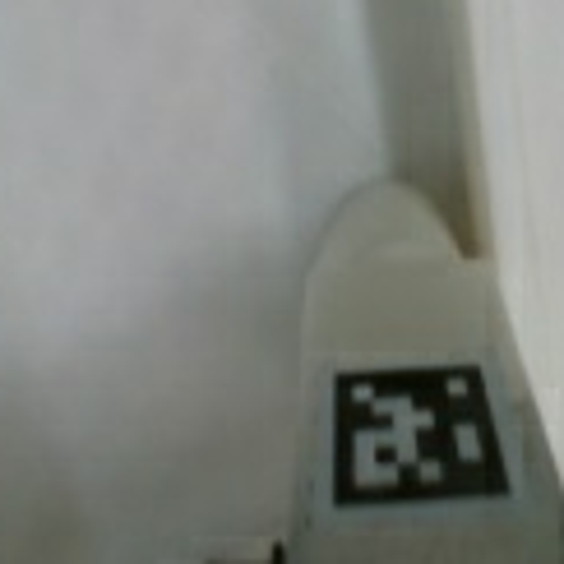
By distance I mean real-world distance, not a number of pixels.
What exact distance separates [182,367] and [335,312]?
2.21 inches

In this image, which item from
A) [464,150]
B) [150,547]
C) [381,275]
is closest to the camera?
[381,275]

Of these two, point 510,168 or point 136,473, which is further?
point 136,473

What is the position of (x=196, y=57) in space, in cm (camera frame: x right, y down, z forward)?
(-1.6, -2.4, 14.1)

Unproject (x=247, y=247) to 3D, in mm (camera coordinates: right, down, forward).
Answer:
(-7, -4, 148)

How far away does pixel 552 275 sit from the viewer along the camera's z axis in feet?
0.389

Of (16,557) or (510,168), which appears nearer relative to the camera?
(510,168)

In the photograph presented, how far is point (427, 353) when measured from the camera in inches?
3.75

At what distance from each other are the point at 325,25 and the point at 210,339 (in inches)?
1.68

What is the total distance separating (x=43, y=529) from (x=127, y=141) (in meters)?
0.050

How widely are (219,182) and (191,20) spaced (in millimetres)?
18

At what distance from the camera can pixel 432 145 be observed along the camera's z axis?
142 mm

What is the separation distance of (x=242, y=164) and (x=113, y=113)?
0.025 m

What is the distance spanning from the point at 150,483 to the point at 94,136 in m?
0.042

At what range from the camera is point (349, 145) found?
14.3cm

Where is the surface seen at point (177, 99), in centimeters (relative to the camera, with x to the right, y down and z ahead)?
(-2.0, -2.0, 14.3)

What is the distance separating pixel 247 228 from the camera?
147mm

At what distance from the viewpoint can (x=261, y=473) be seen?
15.5cm

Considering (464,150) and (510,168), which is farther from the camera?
(464,150)

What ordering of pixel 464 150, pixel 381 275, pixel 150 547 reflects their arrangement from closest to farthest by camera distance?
pixel 381 275
pixel 464 150
pixel 150 547

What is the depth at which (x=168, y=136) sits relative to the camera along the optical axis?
0.474 feet

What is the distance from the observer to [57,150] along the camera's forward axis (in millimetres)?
145

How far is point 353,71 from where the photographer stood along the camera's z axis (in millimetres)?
141
